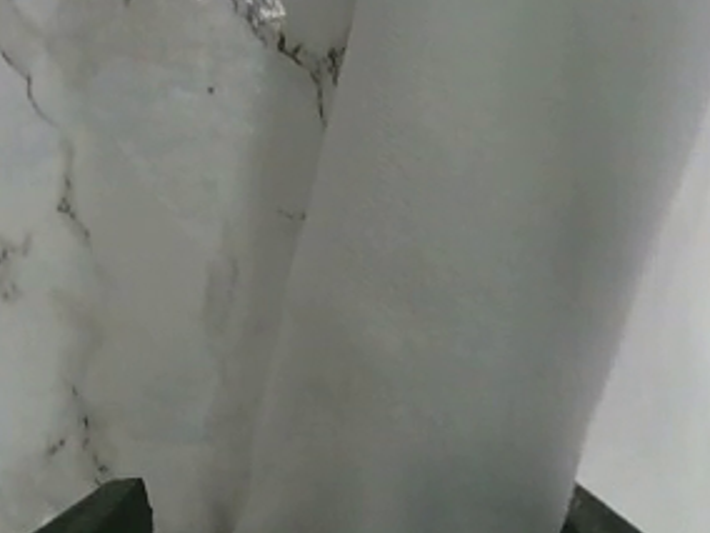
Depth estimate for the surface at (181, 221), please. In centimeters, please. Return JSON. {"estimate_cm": 17.7}
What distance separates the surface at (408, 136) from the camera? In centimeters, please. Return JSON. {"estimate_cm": 13.1}
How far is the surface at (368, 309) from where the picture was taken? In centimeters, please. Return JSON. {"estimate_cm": 13.2}
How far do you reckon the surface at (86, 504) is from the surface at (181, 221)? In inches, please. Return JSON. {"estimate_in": 2.3}
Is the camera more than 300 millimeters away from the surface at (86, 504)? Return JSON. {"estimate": false}
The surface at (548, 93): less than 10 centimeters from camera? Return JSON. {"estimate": false}
